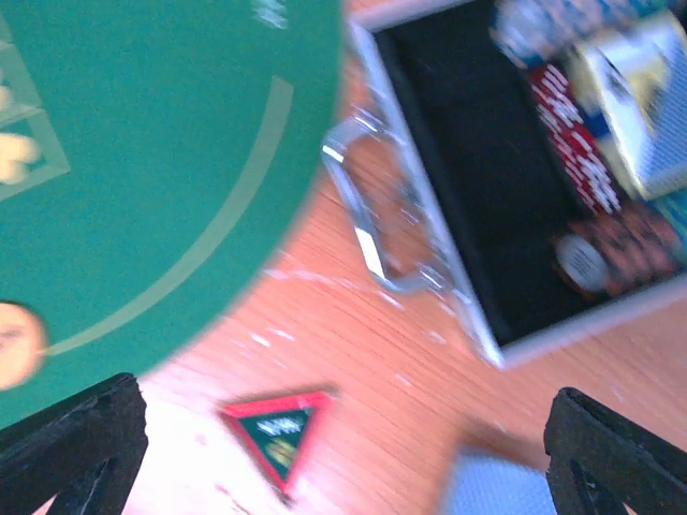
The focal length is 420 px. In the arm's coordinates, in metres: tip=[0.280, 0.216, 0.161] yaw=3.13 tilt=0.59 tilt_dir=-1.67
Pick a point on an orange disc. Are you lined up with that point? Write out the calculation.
Orange disc: at (23, 335)
Spot straight below the gripper: (336, 337)
Offset right in the picture ~ -0.179 m
Offset up in the picture ~ 0.003 m
Picture right, in the arm's axes = (cos(yaw), sin(yaw)) = (cos(3.13), sin(3.13)) = (-1.000, 0.012)
Picture up, in the arm's axes = (-sin(yaw), cos(yaw)) = (-0.012, -1.000)
Move = offset right * picture right + offset up * picture up = -0.179 * (-1.000, 0.012) + 0.003 * (-0.012, -1.000) = (0.179, -0.005) m
Target = tip + move = (0.280, 0.216) + (0.179, -0.005) = (0.459, 0.211) m
Distance to move = sqrt(0.179**2 + (-0.005)**2) = 0.179 m
Lined up (within 0.02 m)? 0.179 >= 0.02, so no
